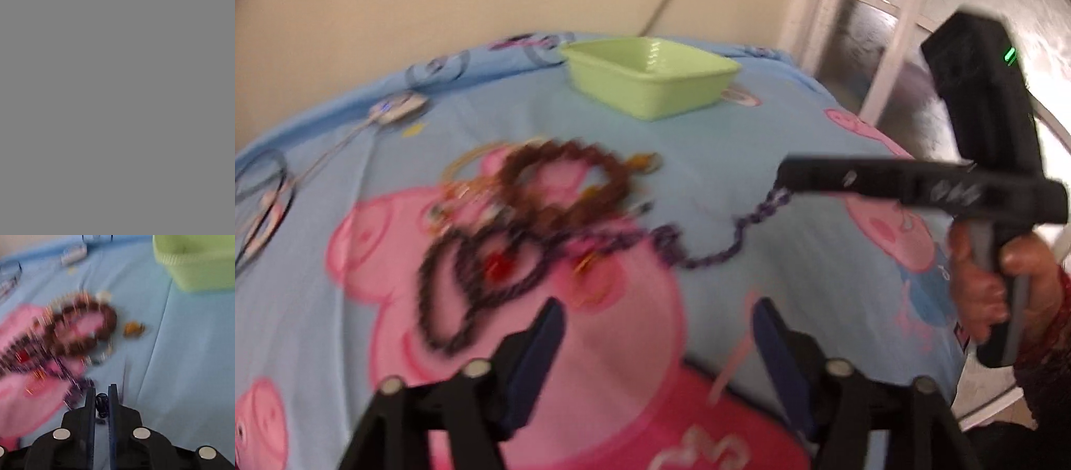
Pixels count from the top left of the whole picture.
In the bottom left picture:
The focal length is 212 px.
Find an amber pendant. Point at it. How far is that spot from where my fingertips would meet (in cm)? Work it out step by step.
Where the fingertips would meet: at (103, 399), depth ≈ 12.9 cm
Amber pendant: at (133, 328), depth ≈ 21.5 cm
Ahead = object depth − fingertip depth = 21.5 − 12.9 = 8.6 cm
Right of the fingertips ≈ 3.2 cm
Down from the fingertips ≈ -4.9 cm
Distance = √(ahead² + right² + down²) = √(8.6² + 3.2² + (-4.9)²) = 10.4 cm
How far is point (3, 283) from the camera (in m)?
0.54
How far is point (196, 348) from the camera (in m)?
0.18
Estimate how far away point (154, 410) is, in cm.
15.3
